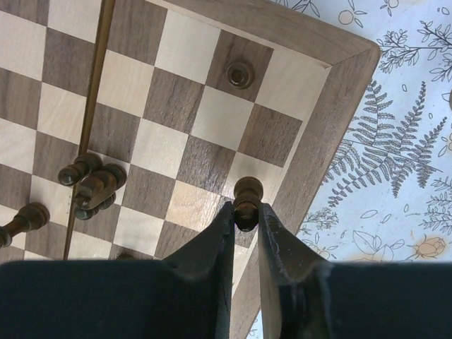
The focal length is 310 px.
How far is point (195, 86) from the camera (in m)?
0.173
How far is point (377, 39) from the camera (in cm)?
18.3
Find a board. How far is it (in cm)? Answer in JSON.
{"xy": [22, 58], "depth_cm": 17.3}
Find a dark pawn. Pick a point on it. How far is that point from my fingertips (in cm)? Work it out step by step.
Where the fingertips would meet: pixel (247, 210), depth ≈ 14.9 cm
Dark pawn: pixel (87, 164), depth ≈ 18.1 cm
Forward = object depth − fingertip depth = 18.1 − 14.9 = 3.2 cm
Right of the fingertips ≈ -9.6 cm
Down from the fingertips ≈ -2.4 cm
Straight-line distance = √(forward² + right² + down²) = √(3.2² + (-9.6)² + (-2.4)²) = 10.4 cm
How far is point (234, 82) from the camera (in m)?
0.167
